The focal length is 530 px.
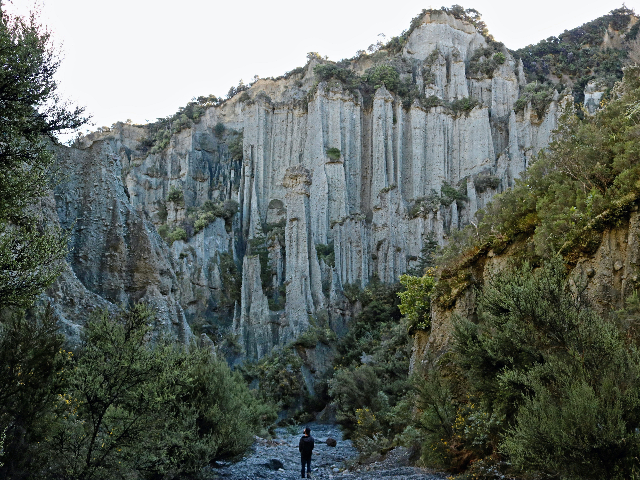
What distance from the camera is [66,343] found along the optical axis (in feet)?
36.6

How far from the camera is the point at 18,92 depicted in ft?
25.1

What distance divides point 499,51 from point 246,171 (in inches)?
1441

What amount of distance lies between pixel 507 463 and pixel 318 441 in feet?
53.6

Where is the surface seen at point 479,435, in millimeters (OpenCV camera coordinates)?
(3078, 3777, 10203)

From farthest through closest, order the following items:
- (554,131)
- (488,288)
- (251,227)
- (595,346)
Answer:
(251,227) > (554,131) > (488,288) > (595,346)

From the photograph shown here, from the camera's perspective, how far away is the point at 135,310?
10020 mm

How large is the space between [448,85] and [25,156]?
201ft

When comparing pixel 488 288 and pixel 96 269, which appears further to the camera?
pixel 96 269

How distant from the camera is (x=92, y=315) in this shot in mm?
11533

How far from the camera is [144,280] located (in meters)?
17.1

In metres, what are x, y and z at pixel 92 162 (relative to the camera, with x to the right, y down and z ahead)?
(-7.69, -2.62, 17.72)

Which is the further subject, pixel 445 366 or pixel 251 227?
pixel 251 227

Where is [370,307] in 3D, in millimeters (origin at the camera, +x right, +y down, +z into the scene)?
(3887, 5239, 40656)

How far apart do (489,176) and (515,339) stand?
1899 inches

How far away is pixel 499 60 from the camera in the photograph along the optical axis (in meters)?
63.3

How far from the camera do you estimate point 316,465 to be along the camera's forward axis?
1719 centimetres

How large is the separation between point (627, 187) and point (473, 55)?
63.1 m

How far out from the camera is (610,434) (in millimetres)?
5876

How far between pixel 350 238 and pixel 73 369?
130 ft

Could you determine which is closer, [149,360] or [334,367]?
[149,360]

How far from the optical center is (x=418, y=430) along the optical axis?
13.1 metres

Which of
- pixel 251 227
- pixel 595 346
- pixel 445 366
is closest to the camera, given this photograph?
pixel 595 346
